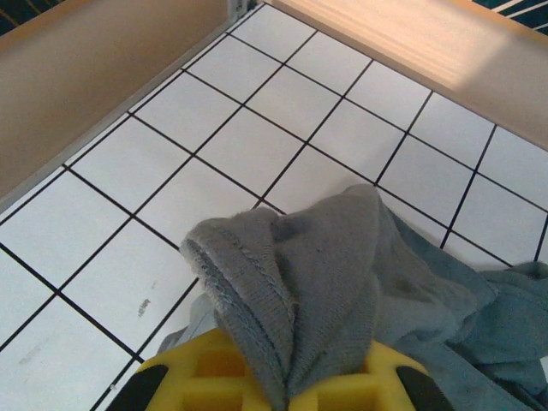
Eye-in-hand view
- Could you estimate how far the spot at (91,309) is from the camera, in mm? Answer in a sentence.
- From the lens, the spot at (91,309) is about 317 millimetres away.
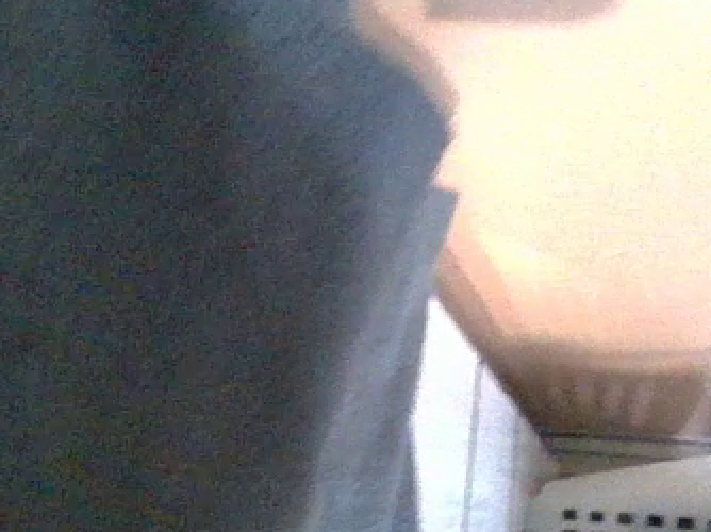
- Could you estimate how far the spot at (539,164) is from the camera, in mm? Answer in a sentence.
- From the lens, the spot at (539,164) is about 209 millimetres away.
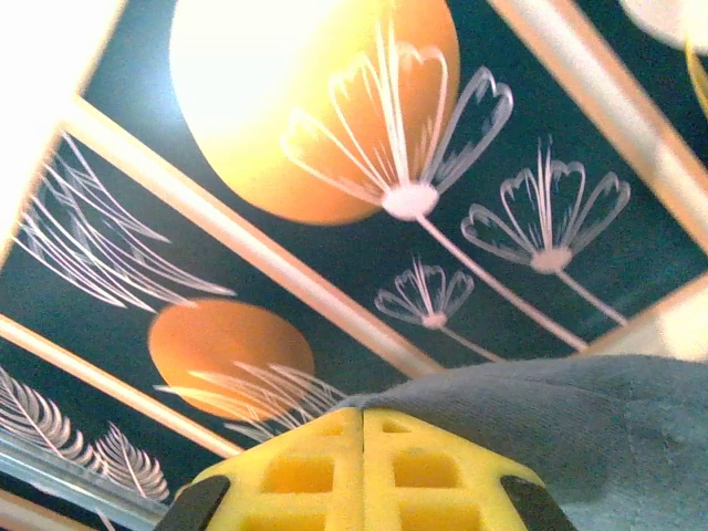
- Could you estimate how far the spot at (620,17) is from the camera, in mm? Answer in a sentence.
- From the lens, the spot at (620,17) is about 353 millimetres away.
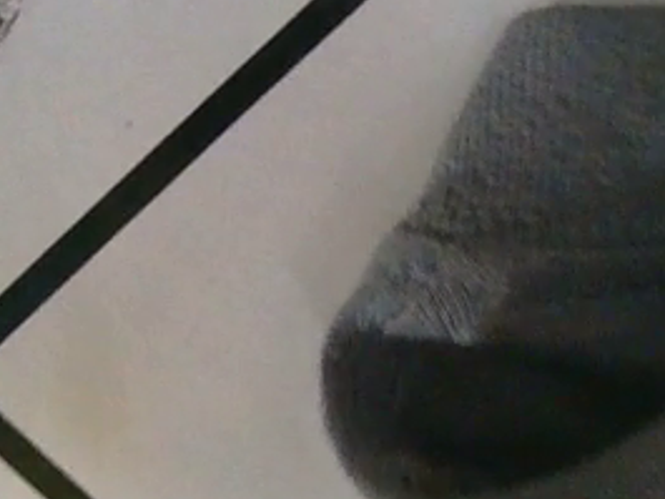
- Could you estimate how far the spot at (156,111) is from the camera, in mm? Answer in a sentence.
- From the lens, the spot at (156,111) is about 106 millimetres away.
